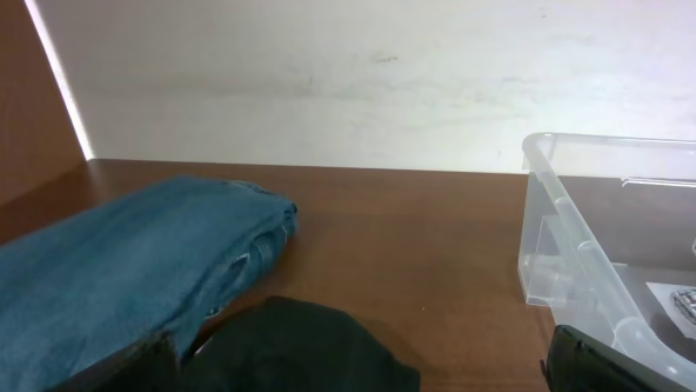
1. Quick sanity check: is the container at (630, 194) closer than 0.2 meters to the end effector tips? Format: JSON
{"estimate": false}
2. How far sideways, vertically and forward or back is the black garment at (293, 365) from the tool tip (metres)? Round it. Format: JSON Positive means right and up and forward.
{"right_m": -0.05, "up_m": -0.13, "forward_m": 0.11}
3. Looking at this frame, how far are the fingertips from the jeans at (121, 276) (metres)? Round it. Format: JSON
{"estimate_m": 0.28}
